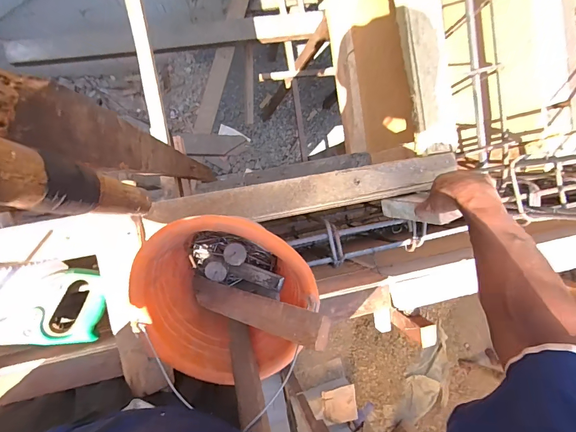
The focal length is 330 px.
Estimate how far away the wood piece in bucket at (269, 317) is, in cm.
48.5
